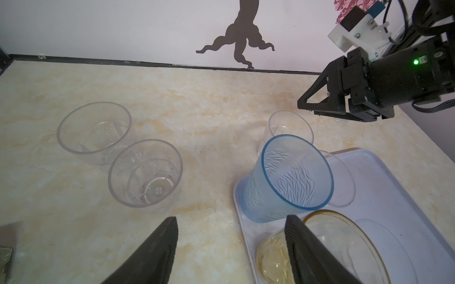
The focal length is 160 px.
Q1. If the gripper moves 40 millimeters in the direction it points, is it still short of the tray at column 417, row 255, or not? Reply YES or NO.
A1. YES

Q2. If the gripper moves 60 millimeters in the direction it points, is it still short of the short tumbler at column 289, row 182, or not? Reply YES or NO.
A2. YES

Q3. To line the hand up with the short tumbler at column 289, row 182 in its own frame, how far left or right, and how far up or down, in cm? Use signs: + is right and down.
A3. [+9.4, +8.3]

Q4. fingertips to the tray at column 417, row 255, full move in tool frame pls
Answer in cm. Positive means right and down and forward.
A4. [+34.1, +22.3, +10.0]

